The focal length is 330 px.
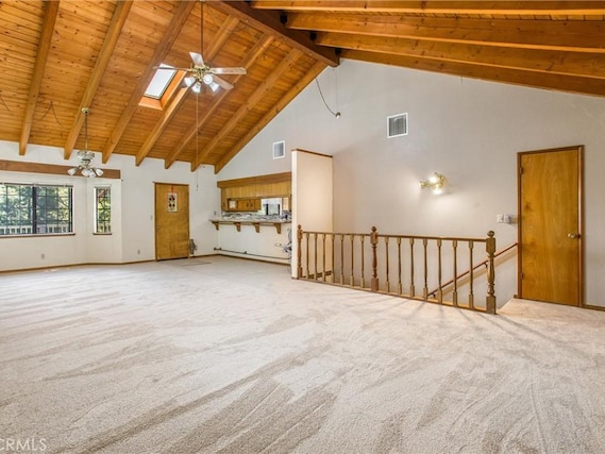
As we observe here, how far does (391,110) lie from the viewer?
6.32 m

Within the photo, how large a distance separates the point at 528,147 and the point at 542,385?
3680 mm

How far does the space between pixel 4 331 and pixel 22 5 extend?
4.57m

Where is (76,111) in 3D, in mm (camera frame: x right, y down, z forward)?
(-4796, -2451, 6738)

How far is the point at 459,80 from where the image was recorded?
547 cm

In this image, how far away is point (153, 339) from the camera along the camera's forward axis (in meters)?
3.30

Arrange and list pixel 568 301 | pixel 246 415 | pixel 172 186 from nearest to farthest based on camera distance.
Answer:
pixel 246 415 → pixel 568 301 → pixel 172 186

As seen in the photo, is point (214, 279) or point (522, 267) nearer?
point (522, 267)

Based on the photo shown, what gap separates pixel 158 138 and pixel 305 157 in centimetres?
418

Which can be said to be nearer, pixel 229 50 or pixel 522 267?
pixel 522 267

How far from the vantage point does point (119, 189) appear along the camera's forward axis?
333 inches

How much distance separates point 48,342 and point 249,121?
6.96m

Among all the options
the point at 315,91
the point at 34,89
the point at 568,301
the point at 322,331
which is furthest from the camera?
the point at 315,91

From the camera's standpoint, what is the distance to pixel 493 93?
203 inches

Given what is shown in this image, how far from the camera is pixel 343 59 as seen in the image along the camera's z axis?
706 centimetres

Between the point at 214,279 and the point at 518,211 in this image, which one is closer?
the point at 518,211

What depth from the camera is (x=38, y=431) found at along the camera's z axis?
1896 millimetres

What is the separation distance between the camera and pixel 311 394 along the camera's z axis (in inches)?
90.8

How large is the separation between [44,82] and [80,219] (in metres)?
3.65

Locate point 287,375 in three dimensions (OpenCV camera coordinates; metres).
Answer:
(-0.12, 1.17, 2.57)

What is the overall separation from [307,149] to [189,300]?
4.55m

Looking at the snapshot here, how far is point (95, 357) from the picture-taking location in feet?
9.44

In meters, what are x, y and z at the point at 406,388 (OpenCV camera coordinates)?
(0.76, 1.18, 2.41)
